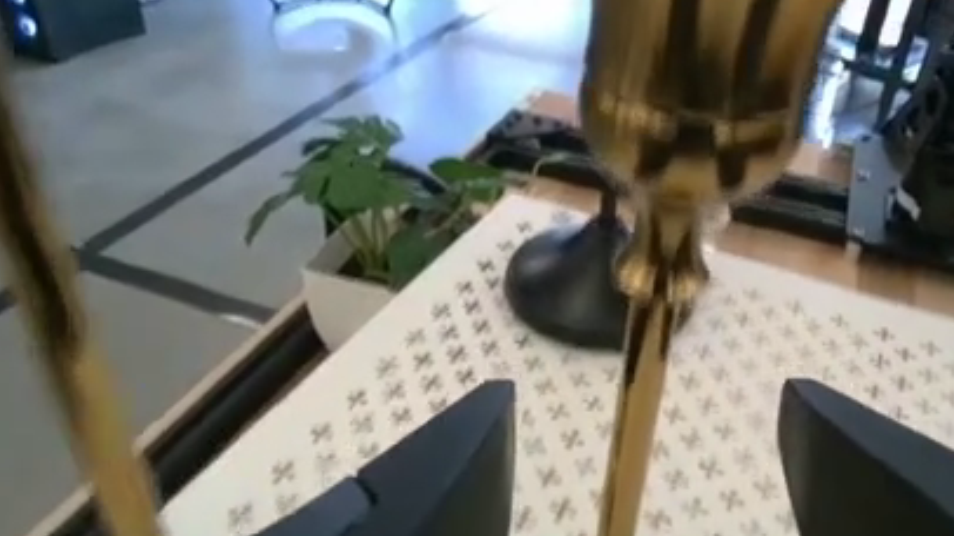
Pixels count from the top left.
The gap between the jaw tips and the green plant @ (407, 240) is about 35.3 centimetres.
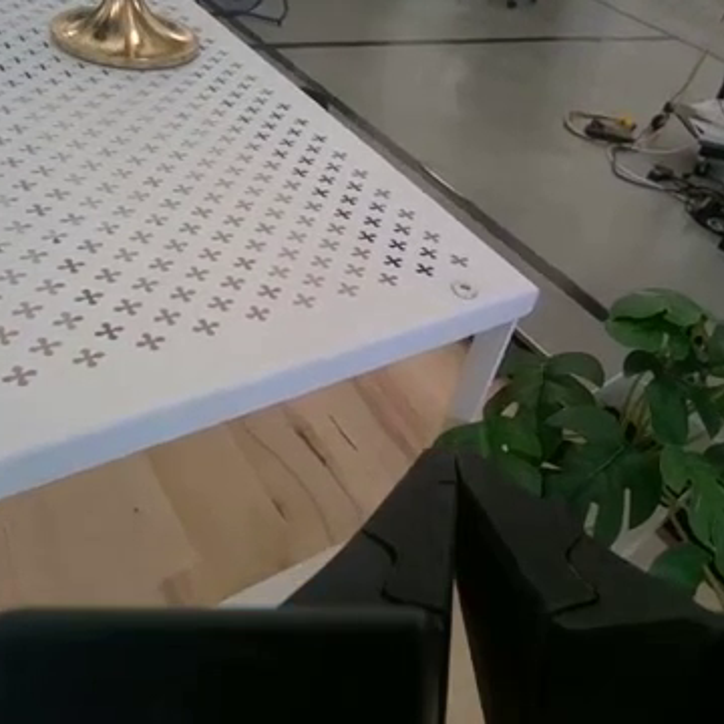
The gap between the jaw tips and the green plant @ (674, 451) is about 18.7 centimetres.
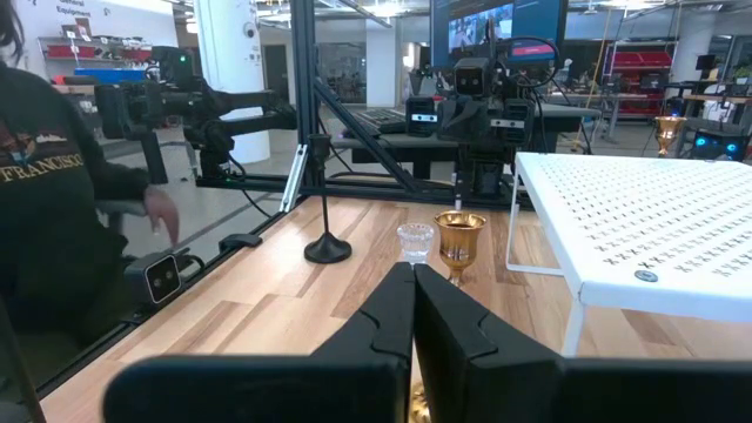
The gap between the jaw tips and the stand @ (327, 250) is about 43.5 centimetres.
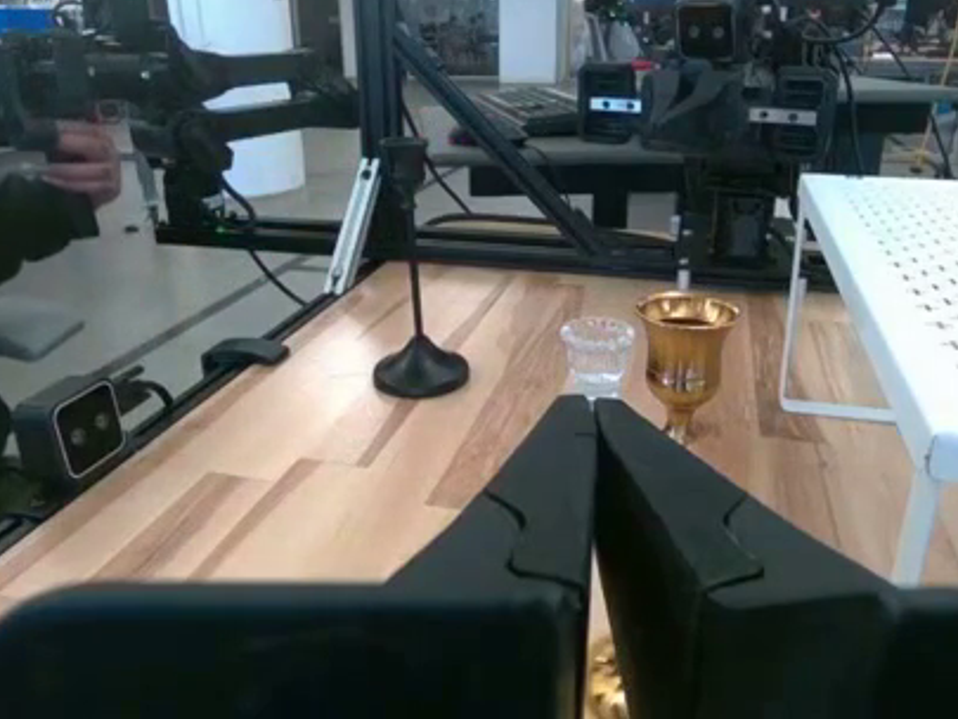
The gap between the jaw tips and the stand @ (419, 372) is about 43.4 centimetres.
